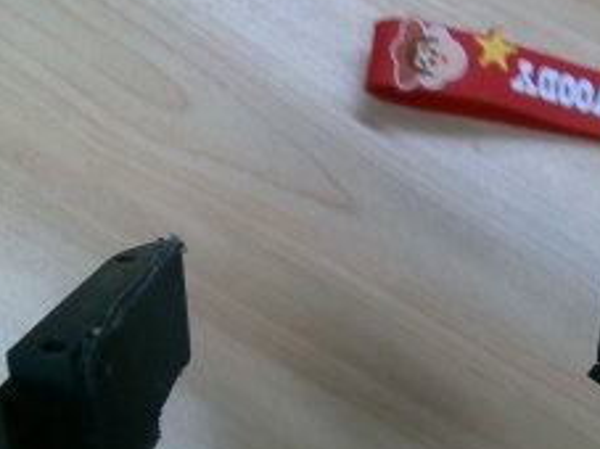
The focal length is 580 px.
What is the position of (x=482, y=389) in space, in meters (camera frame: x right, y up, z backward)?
(0.044, -0.040, -0.134)

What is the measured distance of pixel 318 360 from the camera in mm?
136

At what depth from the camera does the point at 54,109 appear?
0.147m

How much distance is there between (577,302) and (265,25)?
0.347ft

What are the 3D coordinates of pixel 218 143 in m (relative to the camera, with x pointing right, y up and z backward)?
(-0.020, 0.020, -0.145)

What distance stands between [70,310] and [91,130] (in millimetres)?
81

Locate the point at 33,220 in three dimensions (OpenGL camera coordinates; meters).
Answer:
(-0.063, 0.001, -0.142)

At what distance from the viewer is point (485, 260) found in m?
0.140

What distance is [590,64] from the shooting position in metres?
0.149

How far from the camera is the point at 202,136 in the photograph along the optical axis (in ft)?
0.478

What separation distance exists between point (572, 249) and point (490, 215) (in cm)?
2.3

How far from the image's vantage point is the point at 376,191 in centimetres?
14.3

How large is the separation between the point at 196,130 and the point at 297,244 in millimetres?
38

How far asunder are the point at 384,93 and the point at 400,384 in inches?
2.80

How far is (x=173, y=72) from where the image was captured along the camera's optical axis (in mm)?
149

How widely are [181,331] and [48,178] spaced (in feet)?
0.222

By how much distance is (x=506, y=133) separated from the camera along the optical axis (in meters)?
0.146

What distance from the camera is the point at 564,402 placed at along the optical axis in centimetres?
13.3
